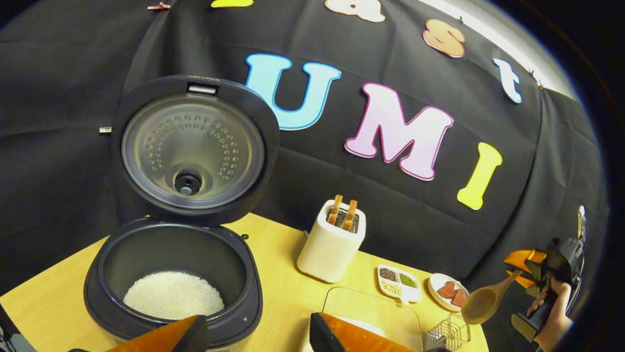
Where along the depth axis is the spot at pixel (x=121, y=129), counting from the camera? The camera is 214 millimeters from the spot at pixel (x=121, y=129).
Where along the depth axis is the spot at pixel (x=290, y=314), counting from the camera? The camera is 386 millimeters from the spot at pixel (x=290, y=314).
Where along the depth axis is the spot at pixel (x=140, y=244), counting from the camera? The camera is 262 millimeters from the spot at pixel (x=140, y=244).
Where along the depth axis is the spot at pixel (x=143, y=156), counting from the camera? The camera is 262 millimeters from the spot at pixel (x=143, y=156).
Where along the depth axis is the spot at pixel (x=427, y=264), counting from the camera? The camera is 842 millimeters from the spot at pixel (x=427, y=264).
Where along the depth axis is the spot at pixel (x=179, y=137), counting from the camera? The camera is 268 millimeters from the spot at pixel (x=179, y=137).
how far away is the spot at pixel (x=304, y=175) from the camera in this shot Depth: 798 millimeters.
